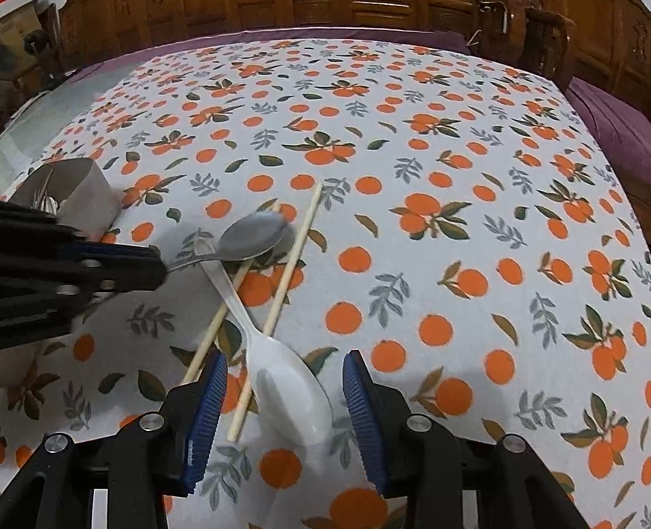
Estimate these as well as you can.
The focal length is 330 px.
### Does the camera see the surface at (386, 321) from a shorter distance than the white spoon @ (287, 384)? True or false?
False

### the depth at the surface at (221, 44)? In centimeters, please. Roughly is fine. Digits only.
92

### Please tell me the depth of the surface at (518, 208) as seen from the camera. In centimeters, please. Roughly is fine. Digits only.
24

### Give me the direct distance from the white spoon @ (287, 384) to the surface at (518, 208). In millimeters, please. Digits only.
225

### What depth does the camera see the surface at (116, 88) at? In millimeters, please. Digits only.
492

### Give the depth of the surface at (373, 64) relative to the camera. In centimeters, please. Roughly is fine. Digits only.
42

